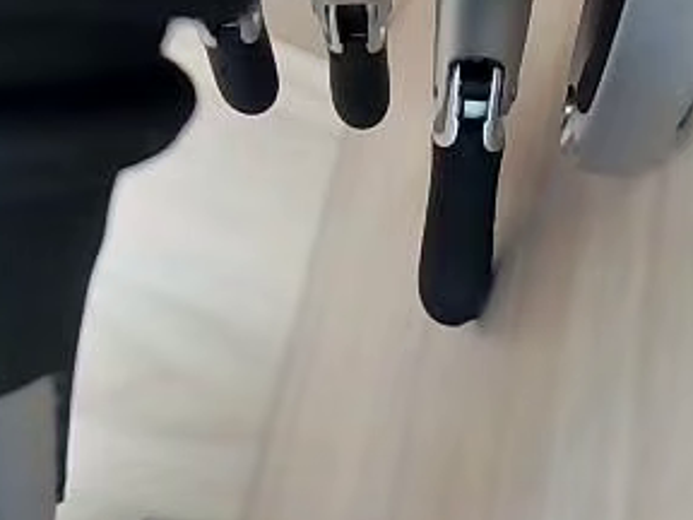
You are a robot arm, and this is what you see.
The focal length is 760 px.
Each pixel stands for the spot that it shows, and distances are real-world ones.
How much is the distance from the spot at pixel (665,494) to the spot at pixel (30,434)? A rough figure will do. Don't use digits.
Nine centimetres
Which is closer to the camera if you compare the spot at pixel (658,345) and the spot at pixel (27,432)?
The spot at pixel (27,432)
Which is more close to camera, the spot at pixel (30,434) or the spot at pixel (665,494)?
The spot at pixel (30,434)
At what distance from the camera does the spot at pixel (576,99) appear? A rough figure will do. Don't use digits.
Eleven centimetres
what depth is the spot at pixel (155,343) at
A rough figure will do. Don't use digits.
Forty-one centimetres
